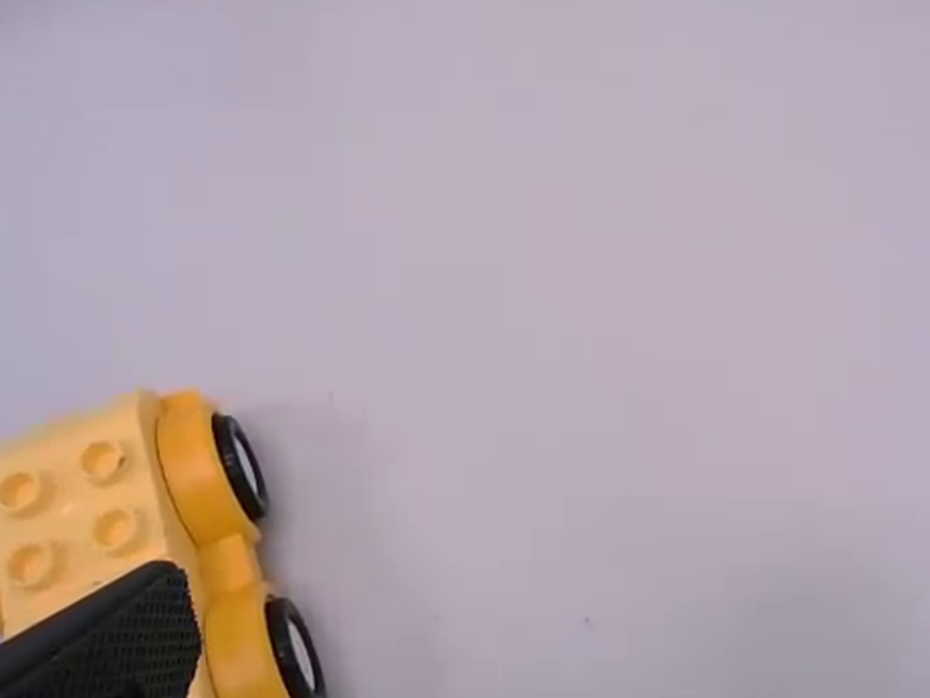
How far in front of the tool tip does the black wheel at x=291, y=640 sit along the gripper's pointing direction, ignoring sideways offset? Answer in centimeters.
The fingertips would come level with the black wheel at x=291, y=640 after a forward move of 5.1 centimetres.
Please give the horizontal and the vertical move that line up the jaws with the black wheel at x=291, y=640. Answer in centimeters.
Relative to where the gripper currently aims, the black wheel at x=291, y=640 lies 6.0 centimetres left and 6.5 centimetres down.
